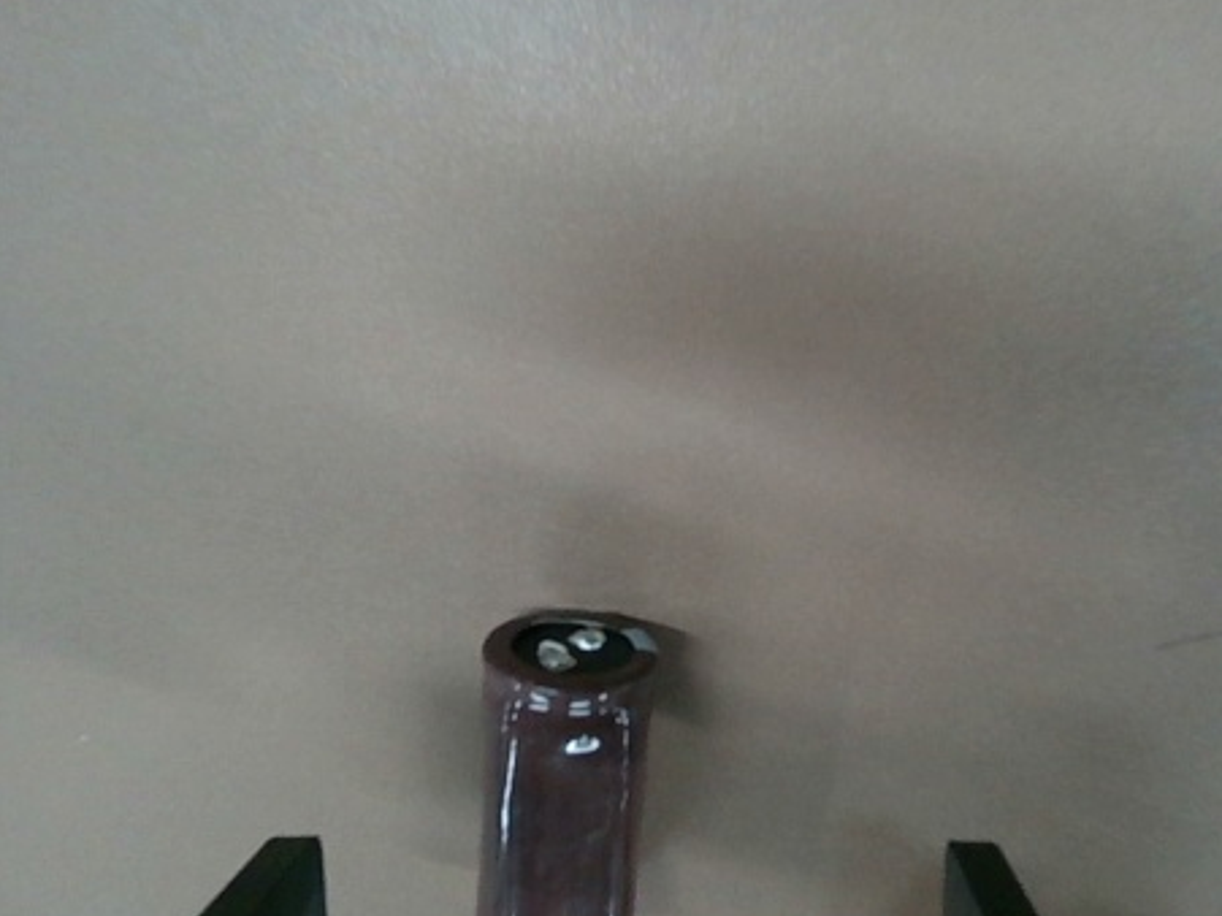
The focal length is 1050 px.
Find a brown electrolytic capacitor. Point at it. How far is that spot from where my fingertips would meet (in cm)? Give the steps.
Where the fingertips would meet: pixel (633, 899), depth ≈ 16.4 cm
Brown electrolytic capacitor: pixel (567, 673), depth ≈ 17.4 cm
Forward = object depth - fingertip depth = 17.4 - 16.4 = 1.0 cm
Right of the fingertips ≈ -1.1 cm
Down from the fingertips ≈ -3.4 cm
Distance = √(forward² + right² + down²) = √(1.0² + (-1.1)² + (-3.4)²) = 3.7 cm
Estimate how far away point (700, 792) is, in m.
0.20
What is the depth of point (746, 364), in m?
0.18
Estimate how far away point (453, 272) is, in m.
0.18
